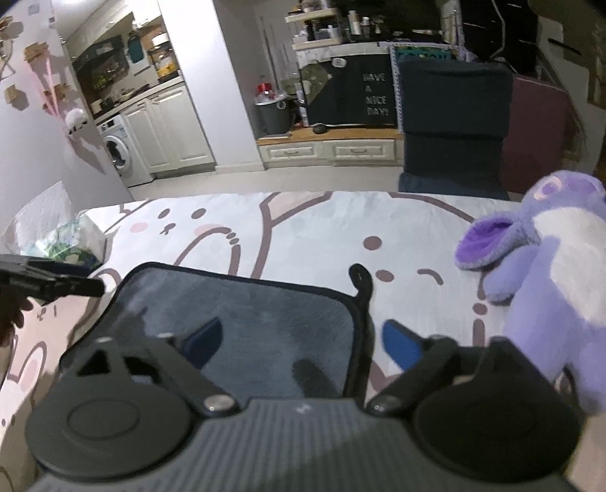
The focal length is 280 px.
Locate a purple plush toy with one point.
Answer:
[548,273]

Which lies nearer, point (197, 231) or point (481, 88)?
point (197, 231)

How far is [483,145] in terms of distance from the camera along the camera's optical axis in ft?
2.53

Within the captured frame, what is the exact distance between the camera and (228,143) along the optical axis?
2.06 metres

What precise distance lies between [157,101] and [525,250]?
2.59m

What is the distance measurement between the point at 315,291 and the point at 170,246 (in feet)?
0.77

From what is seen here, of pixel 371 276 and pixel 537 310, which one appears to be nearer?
pixel 537 310

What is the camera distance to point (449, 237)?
0.28 m

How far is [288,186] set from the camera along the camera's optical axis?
1901 millimetres

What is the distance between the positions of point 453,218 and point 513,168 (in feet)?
4.88

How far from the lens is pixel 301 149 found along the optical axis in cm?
194.4

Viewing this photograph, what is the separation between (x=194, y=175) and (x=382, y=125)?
1.72m

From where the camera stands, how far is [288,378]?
0.20m

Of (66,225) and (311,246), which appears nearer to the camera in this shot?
(311,246)

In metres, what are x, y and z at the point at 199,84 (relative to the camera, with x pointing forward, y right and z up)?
(1.702, -0.763, 1.284)

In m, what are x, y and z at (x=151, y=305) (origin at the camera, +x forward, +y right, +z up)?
(0.283, -0.171, -0.055)

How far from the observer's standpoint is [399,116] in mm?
1584

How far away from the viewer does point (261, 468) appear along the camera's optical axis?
3.8 centimetres
